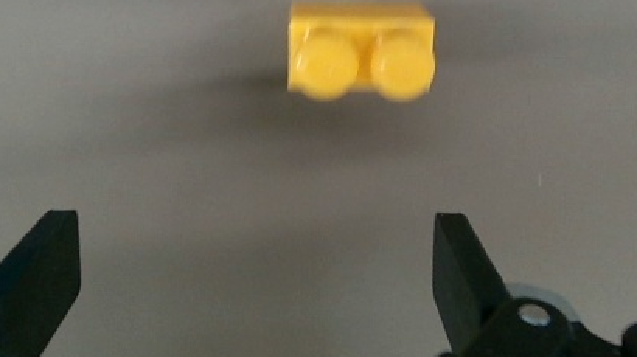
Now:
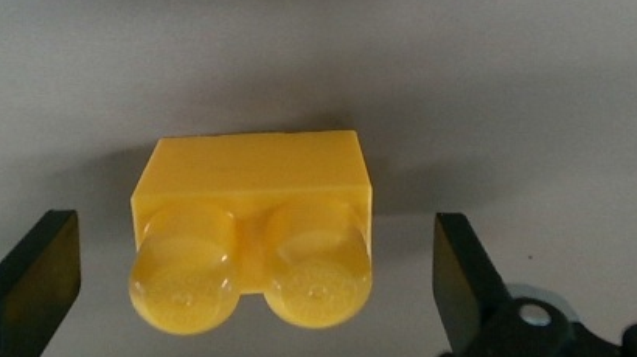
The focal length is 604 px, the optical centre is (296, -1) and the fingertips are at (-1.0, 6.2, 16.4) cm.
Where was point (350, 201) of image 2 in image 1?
[420, 28]
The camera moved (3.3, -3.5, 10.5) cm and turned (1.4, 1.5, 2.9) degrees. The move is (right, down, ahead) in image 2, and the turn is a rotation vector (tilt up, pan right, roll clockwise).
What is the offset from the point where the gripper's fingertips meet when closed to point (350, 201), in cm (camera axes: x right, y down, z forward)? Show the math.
Match in image 1: (420, 28)
Lens distortion: small
With the camera's turn undone = (420, 28) rotated by (-1.4, -1.5, -2.9) degrees = (405, 37)
Disparity in y = 37 - 201 = -164 px
Pixels from centre = 37 - (-1) = 38 px
Depth = (focal length * move down - pixels from centre * move ahead) / disparity = (604 * (-3.5) - 38 * 10.5) / (-164) = (-2114 - 399) / (-164) = -2513 / (-164) = 15.3 cm
Right of the camera = (x - centre x) * depth / focal length = (350 - 296) * 15.3 / 604 = 1.4 cm
Down from the camera = (y - centre y) * depth / focal length = (201 - (-1)) * 15.3 / 604 = 5.1 cm
From the fingertips = (right, down, depth) - fingertips = (1.4, 5.1, 15.3) - (-1.0, 6.2, 16.4) = (2.4, -1.1, -1.1) cm
Between the fingers? maybe
